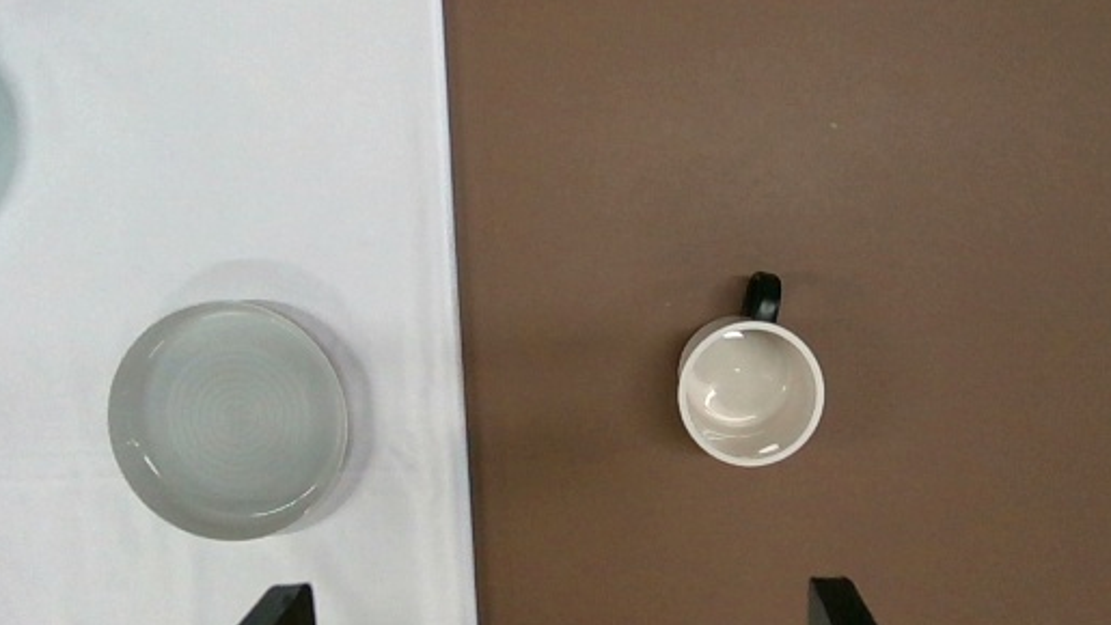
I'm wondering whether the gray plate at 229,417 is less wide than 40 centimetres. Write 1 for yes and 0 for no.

1

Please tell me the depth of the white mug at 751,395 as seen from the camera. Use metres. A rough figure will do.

0.63 metres

